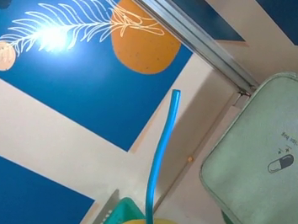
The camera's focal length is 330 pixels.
Q1. Estimate how far from the lens the spot at pixel (277, 97) is. [centimetres] A rough figure will do. Tell me briefly.
A1. About 51 cm.

Q2. Quick one: the spot at pixel (275, 201) nearer the lens than the spot at pixel (125, 67)? Return a boolean.
A2. True

Q3. Between the spot at pixel (195, 6) and the spot at pixel (238, 188), which is at greater depth? Answer in a sentence.
A3. The spot at pixel (195, 6), it's more distant.

Q4. What's the camera depth reading for the spot at pixel (44, 2)? [centimetres] A rough figure will do. Answer in a sentence.
A4. I'd estimate 57 cm.

Q5. Find the real distance, not the image one, between the spot at pixel (195, 6) and the spot at pixel (238, 188). [centimetres] A rough figure will do. Tell me briefly.
A5. About 31 cm apart.

Q6. Need depth of the spot at pixel (115, 74) from the camera. [centimetres] A rough figure will do. Answer in a sentence.
A6. The camera is 65 cm from the spot at pixel (115, 74).

Q7. Distance between the spot at pixel (115, 74) and the spot at pixel (275, 201) please
[centimetres] A rough figure will do. Tell me briefly.
A7. Around 37 cm.

Q8. Estimate the real-world distance between the spot at pixel (125, 67) and the spot at pixel (277, 97). [centimetres] A rough figure will do. Answer in a sentence.
A8. That's roughly 29 cm.

